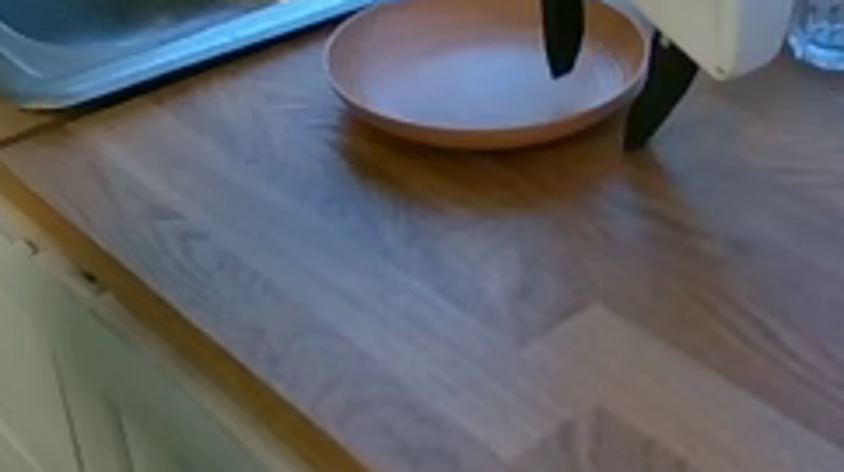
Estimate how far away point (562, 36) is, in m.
0.78
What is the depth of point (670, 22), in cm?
68.0
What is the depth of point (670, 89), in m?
0.72
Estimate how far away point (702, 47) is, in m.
0.67
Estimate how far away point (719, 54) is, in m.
0.66
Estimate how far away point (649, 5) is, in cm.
68.9
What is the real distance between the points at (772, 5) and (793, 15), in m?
0.02
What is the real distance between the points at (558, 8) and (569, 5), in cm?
0.6
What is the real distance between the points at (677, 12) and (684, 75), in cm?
4.9
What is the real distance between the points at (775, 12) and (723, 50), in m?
0.03
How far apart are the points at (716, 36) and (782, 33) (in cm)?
3.3
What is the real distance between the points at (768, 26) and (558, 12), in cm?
16.2
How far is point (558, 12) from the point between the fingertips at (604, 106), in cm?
6.0
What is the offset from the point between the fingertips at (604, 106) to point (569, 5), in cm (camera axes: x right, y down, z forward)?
-2.0, -5.6, -1.8
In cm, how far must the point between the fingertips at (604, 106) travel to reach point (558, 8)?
6.2
